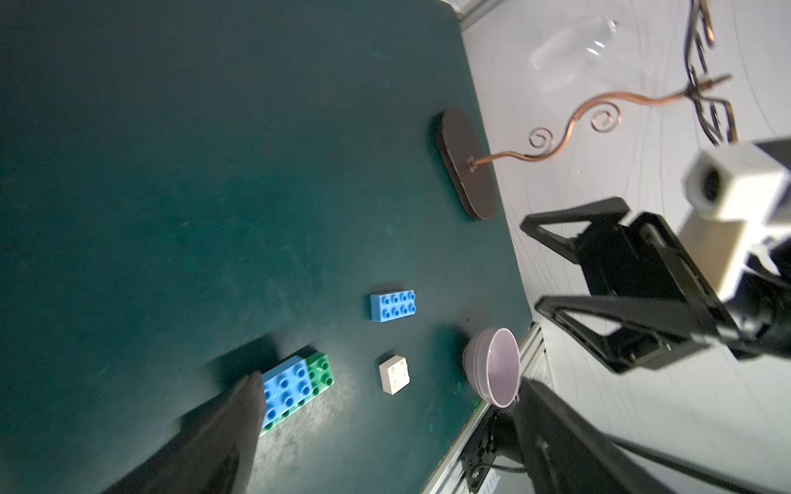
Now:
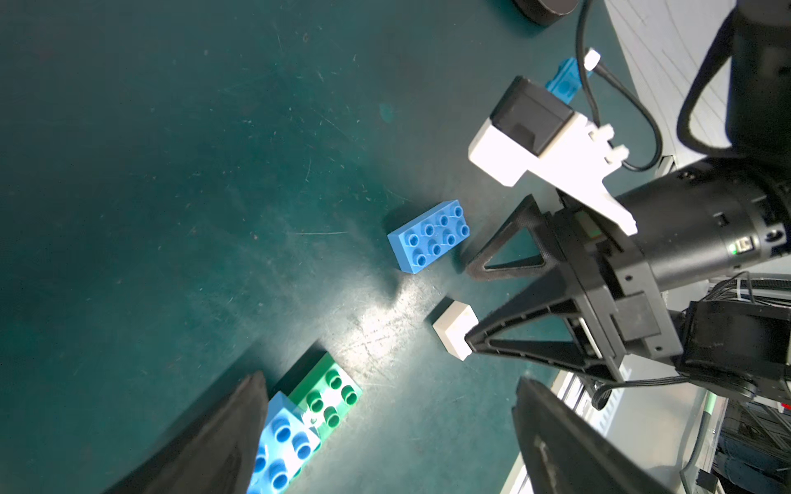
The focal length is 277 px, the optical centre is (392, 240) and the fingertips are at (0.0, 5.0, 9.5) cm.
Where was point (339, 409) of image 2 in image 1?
[320, 385]
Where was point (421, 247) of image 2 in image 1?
[388, 308]
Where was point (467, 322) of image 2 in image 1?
[400, 369]
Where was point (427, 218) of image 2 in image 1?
[395, 293]
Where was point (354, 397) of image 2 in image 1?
[330, 382]
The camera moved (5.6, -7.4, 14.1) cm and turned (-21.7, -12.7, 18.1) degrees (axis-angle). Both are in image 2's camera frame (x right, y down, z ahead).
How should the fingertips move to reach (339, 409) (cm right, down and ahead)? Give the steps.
Same point in image 1: (320, 385)
Lens distortion: small
With the camera's turn undone = (320, 385) rotated by (21.7, 12.7, -18.1) degrees = (414, 272)
Disparity in y = 272 - 409 = -137 px
Pixels from centre = 272 - 240 = 32 px
Depth = (focal length · move down - pixels from centre · move ahead) / disparity = (277 · (-7.4) - 32 · 14.1) / (-137) = (-2049.8 - 451.2) / (-137) = -2501 / (-137) = 18.3 cm
Right of the camera ≈ -3.5 cm
Down from the camera ≈ 10.5 cm
From the fingertips = (right, down, depth) - fingertips = (-3.5, 10.5, 18.3) - (0.0, 5.0, 9.5) = (-3.5, 5.5, 8.8) cm
Between the fingers? no
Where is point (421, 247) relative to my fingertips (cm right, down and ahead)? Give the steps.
Same point in image 1: (388, 308)
Lens distortion: small, but non-square pixels can throw off triangulation
Depth ≈ 21.6 cm
Right of the camera = (x - centre x) · depth / focal length = (421 - 392) · 21.6 / 277 = 2.3 cm
Down from the camera = (y - centre y) · depth / focal length = (247 - 240) · 21.6 / 277 = 0.5 cm
From the fingertips = (right, down, depth) - fingertips = (2.3, 0.5, 21.6) - (0.0, 5.0, 9.5) = (2.3, -4.5, 12.1) cm
Between the fingers? no
